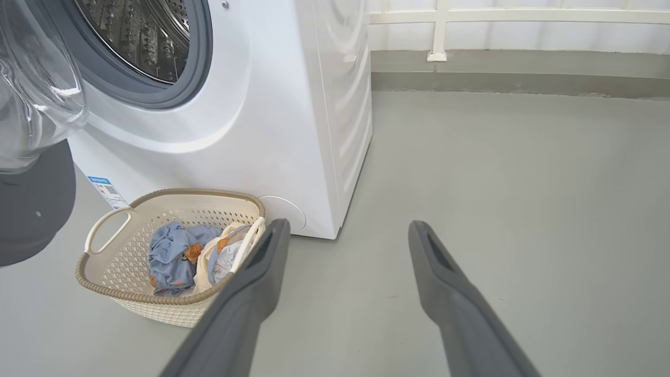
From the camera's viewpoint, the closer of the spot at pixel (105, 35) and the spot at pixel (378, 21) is the spot at pixel (105, 35).
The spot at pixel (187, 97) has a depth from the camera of 18.9 inches.
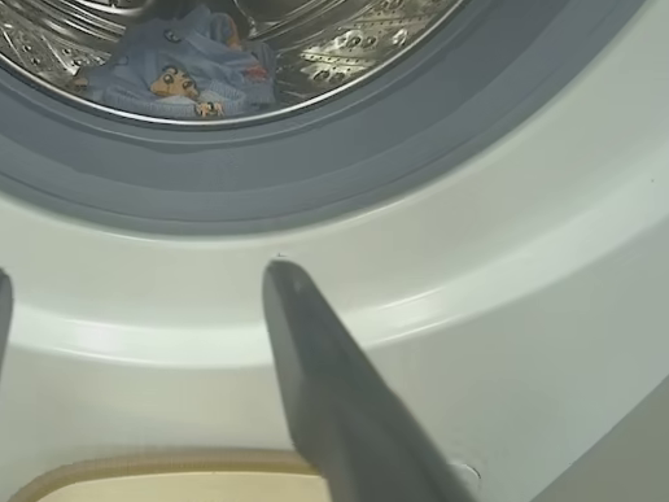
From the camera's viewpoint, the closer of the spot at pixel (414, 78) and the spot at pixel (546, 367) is the spot at pixel (414, 78).
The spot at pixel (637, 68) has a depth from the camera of 10.9 inches.
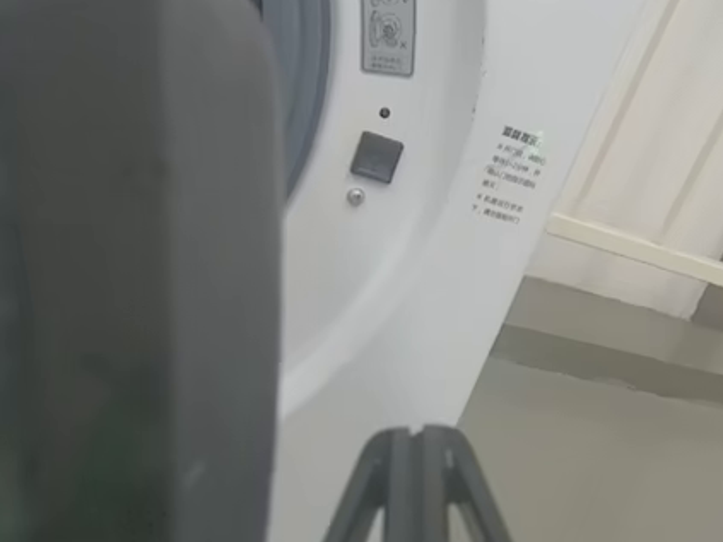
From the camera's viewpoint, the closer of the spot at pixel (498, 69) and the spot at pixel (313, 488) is the spot at pixel (498, 69).
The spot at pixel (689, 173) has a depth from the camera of 54.1 inches.
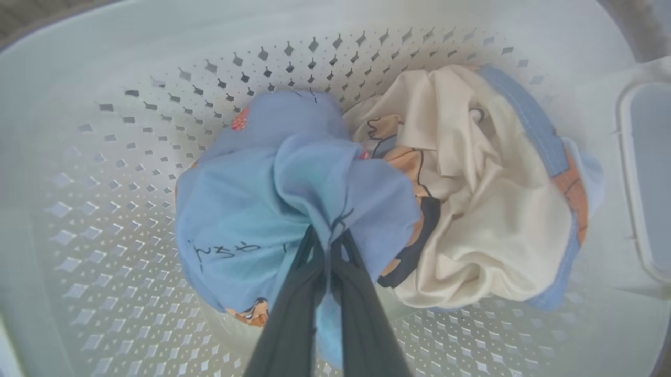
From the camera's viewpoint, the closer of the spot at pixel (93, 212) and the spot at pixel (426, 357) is the spot at pixel (93, 212).
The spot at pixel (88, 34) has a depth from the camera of 3.1 inches.
